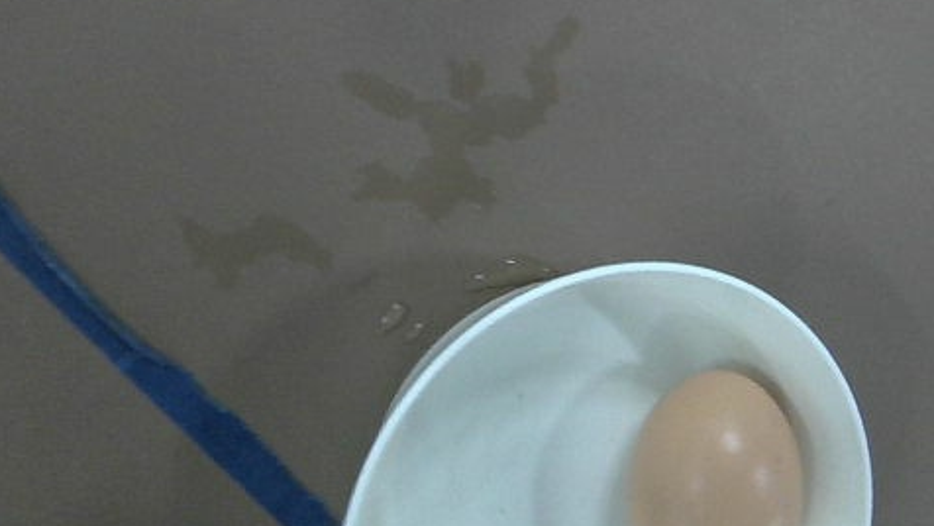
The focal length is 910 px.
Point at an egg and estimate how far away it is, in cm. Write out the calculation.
Pixel: (715, 468)
Opposite edges: (630, 495), (801, 495)
Size in the image = 801 − 630 = 171 px
True size ≈ 4.1 cm
Distance from the camera = focal length × true size / size in the image = 910 × 4.1 / 171 = 21.8 cm
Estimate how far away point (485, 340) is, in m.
0.223
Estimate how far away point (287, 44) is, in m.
0.209
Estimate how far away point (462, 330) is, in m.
0.219
